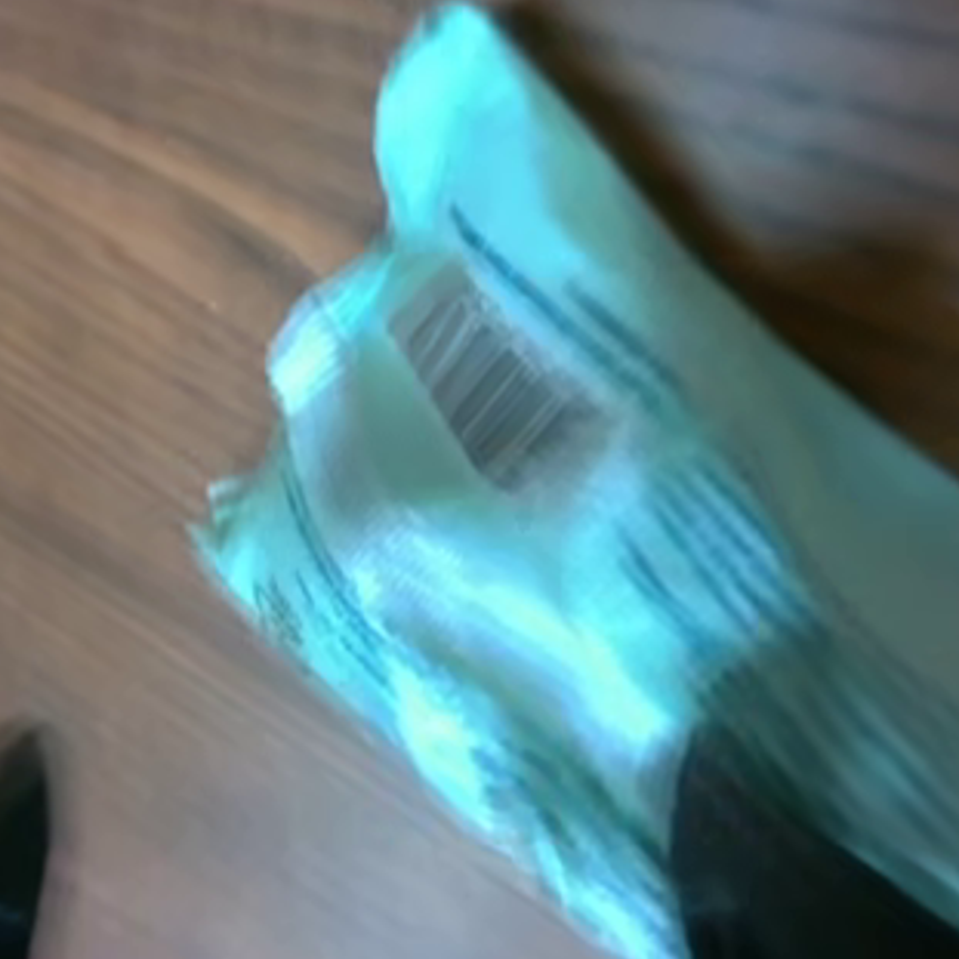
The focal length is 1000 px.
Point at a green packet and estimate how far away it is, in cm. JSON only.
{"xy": [581, 538], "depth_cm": 9.4}
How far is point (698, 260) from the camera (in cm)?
11.2
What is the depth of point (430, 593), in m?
0.102
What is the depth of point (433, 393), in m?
0.101
